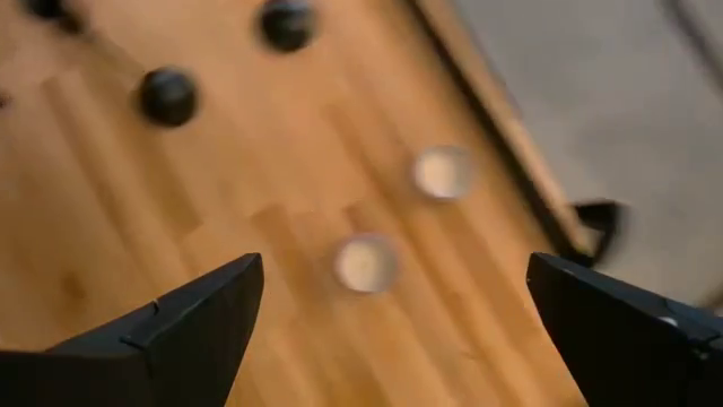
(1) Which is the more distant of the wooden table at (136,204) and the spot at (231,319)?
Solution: The wooden table at (136,204), by depth.
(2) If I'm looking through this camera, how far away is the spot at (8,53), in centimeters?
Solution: It's 40.8 centimeters away.
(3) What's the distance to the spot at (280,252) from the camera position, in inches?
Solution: About 15.9 inches from the camera.
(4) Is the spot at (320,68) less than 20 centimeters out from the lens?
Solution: no
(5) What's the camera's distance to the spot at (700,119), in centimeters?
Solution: That's 141.4 centimeters.
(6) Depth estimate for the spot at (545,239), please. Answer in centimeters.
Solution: Estimated at 42.0 centimeters.
